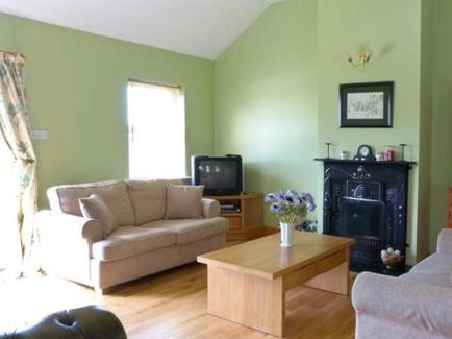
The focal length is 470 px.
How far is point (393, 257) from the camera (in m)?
4.461
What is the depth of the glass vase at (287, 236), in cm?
368.9
